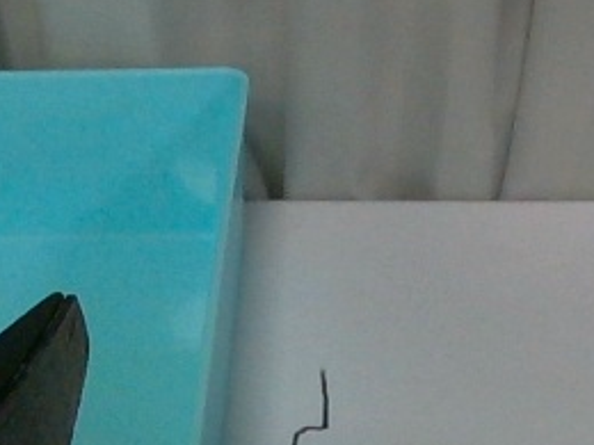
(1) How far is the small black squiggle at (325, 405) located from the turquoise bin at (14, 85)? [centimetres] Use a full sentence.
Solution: Between the small black squiggle at (325, 405) and the turquoise bin at (14, 85), the distance is 21.6 centimetres.
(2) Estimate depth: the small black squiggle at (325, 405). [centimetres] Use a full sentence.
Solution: From the viewpoint of this photo, the small black squiggle at (325, 405) is 42.3 centimetres away.
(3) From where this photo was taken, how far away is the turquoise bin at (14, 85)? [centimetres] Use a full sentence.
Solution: The camera sees the turquoise bin at (14, 85) at a depth of 45.6 centimetres.
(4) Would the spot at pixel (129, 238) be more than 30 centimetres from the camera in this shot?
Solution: Yes
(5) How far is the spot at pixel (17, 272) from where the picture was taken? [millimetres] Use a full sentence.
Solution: The spot at pixel (17, 272) lies at roughly 492 millimetres from the camera.
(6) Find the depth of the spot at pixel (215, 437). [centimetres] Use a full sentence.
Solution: The spot at pixel (215, 437) is at a depth of 34.5 centimetres.
